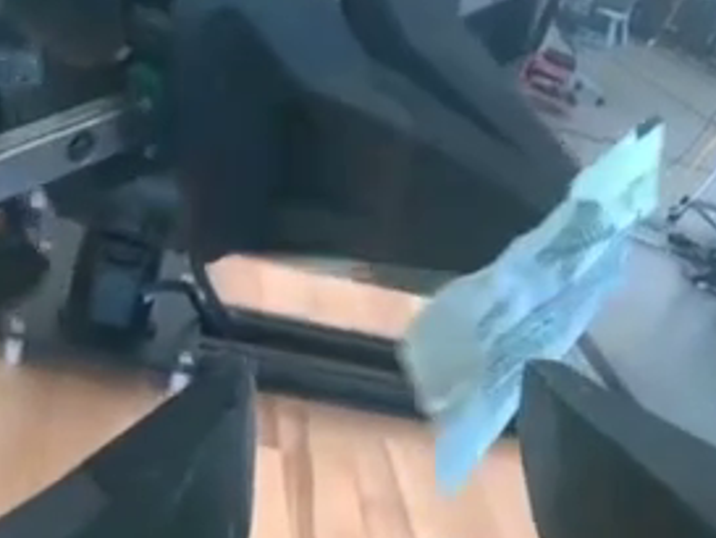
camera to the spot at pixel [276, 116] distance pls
~17.1 cm.

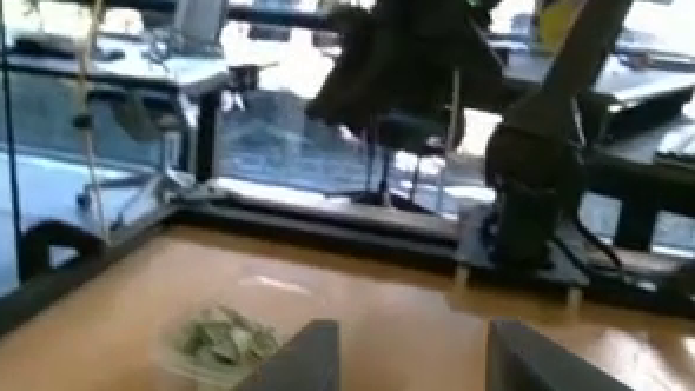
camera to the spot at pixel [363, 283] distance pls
~71.6 cm.

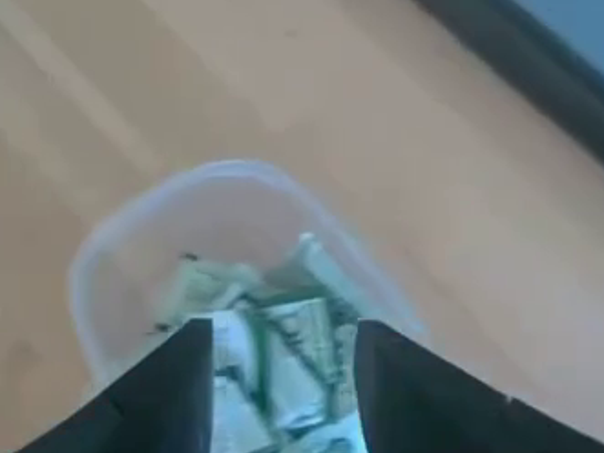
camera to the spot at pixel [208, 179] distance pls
~26.0 cm.

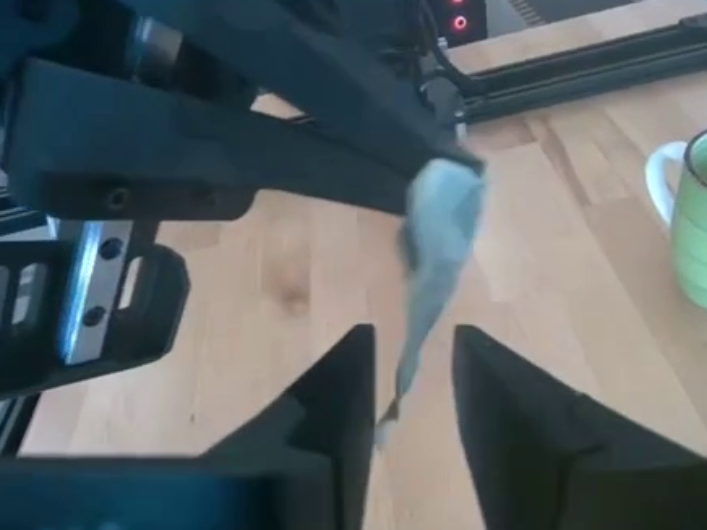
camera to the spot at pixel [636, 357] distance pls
~33.7 cm.

